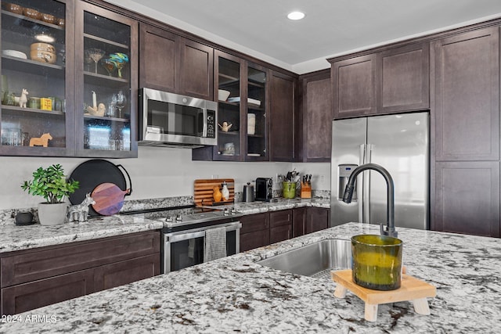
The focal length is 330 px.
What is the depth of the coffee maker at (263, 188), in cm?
400.8
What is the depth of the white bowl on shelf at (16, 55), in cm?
212.3
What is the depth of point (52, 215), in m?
2.217
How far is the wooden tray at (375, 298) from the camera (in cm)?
83.8
